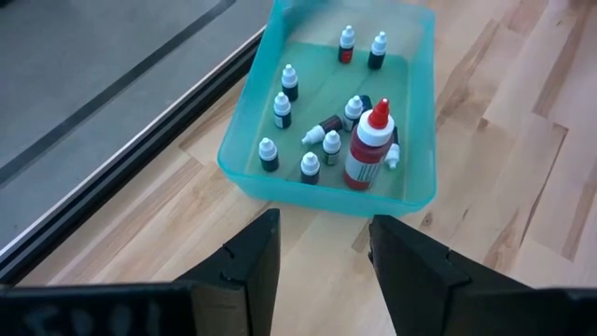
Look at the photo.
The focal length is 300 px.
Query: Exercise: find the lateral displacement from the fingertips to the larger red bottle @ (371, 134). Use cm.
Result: right by 4.4
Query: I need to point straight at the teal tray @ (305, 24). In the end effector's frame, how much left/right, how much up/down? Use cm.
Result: left by 0.6; up by 10.1
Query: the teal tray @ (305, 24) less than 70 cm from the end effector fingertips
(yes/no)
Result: Yes
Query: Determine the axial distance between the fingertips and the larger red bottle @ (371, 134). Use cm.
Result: 13.4
